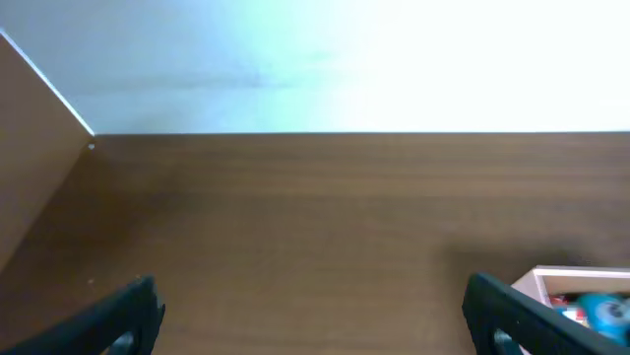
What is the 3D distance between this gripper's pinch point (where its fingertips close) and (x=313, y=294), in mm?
387

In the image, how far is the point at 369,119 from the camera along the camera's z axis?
0.61 m

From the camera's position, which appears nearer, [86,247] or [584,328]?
[584,328]

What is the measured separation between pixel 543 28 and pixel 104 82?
0.73m

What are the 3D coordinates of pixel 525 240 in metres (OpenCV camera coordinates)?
(0.314, 0.092, 0.477)

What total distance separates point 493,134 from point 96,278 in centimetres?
73.6

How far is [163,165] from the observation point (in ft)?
2.09

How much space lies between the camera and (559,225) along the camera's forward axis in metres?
0.49

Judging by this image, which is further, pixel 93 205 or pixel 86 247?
pixel 93 205

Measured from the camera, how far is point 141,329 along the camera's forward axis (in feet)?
0.28

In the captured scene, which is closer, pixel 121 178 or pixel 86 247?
pixel 86 247

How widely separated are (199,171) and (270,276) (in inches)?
10.42

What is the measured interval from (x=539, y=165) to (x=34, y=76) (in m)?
0.93

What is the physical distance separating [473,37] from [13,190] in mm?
794

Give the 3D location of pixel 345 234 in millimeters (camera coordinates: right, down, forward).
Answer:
(46, 88, 511)

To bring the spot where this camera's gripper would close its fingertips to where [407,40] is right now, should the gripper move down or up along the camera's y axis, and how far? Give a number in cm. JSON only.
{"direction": "up", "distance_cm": 24.0}

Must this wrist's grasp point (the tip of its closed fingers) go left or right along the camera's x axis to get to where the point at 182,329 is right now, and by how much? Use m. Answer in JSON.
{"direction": "left", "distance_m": 0.187}

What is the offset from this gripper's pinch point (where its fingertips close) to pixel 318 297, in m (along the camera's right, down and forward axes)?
(0.004, 0.136, 0.361)

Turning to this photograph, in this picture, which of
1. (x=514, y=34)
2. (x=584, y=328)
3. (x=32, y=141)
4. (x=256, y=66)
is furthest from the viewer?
(x=32, y=141)

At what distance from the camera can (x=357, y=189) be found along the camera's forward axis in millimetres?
560

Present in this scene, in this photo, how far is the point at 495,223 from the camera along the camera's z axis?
498mm

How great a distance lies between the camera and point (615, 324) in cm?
34.9

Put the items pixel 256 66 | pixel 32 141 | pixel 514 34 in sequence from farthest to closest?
pixel 32 141, pixel 256 66, pixel 514 34

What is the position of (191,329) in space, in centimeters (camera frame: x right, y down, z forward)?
(-17.5, 21.2, 44.5)

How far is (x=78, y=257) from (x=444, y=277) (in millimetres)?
587

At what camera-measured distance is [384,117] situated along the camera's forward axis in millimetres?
604

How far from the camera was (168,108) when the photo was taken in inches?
24.90
